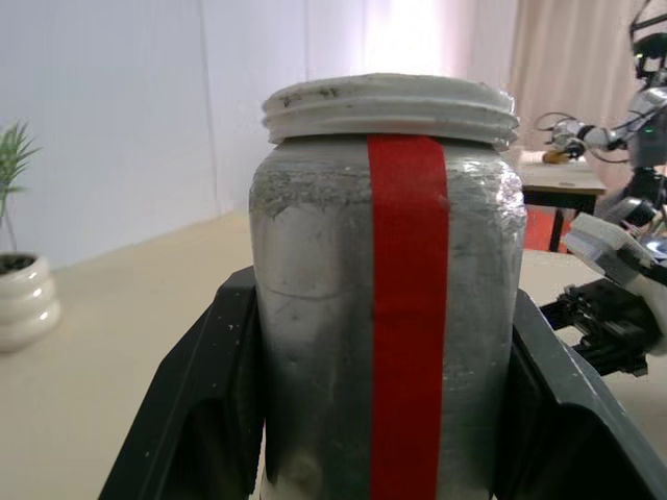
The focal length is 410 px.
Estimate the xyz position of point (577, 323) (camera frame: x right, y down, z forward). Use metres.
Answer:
(0.173, 0.051, 0.287)

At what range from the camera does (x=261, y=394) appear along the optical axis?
0.240 ft

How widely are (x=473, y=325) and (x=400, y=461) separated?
2.4cm

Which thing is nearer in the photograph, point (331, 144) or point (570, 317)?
point (331, 144)

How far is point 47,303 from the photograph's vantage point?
430 mm

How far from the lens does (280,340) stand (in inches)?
2.59

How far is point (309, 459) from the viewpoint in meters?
0.067

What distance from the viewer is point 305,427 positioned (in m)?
0.066

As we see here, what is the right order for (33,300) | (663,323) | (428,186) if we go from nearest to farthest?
(428,186)
(663,323)
(33,300)

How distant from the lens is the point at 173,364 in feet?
0.205

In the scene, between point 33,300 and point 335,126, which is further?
point 33,300

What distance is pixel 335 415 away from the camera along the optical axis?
0.063 metres

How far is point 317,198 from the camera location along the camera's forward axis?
58 mm

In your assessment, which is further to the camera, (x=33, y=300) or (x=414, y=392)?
(x=33, y=300)

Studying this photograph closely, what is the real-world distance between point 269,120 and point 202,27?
2.763 ft

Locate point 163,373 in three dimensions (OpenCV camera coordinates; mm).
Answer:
(-26, 19, 62)

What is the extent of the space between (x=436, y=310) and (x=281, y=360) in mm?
26

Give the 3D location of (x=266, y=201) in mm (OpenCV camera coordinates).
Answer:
(-10, -8, 63)

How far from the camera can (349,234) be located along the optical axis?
0.057 meters

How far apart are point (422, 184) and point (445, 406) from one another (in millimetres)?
33

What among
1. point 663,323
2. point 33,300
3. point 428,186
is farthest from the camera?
point 33,300

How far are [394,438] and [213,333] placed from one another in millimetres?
33

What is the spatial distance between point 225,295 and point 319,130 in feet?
0.112
